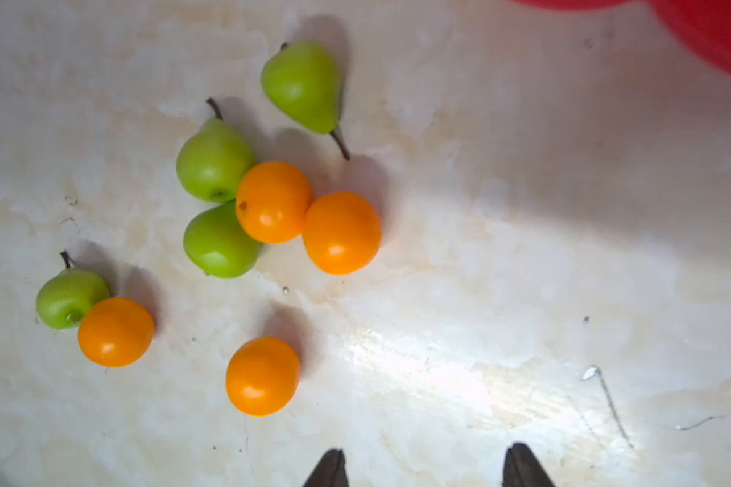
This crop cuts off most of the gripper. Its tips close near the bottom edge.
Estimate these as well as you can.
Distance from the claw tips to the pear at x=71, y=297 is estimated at 22.0 centimetres.
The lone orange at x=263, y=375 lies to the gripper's left.
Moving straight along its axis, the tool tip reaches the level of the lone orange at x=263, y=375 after 7.7 centimetres.
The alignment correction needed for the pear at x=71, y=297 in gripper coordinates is 18.2 centimetres to the left and 3.7 centimetres down.
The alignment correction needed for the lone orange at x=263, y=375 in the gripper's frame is 7.1 centimetres to the left and 4.8 centimetres down.
